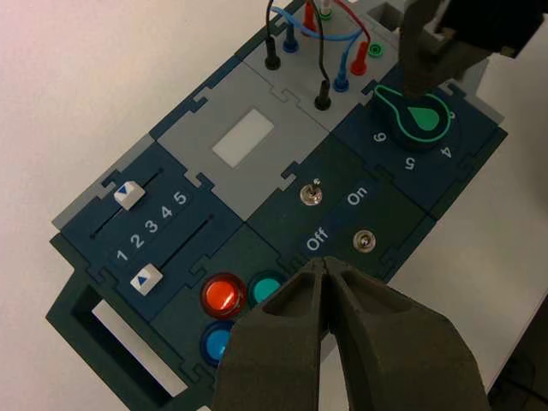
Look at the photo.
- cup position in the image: no cup in this image
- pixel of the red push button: (223, 294)
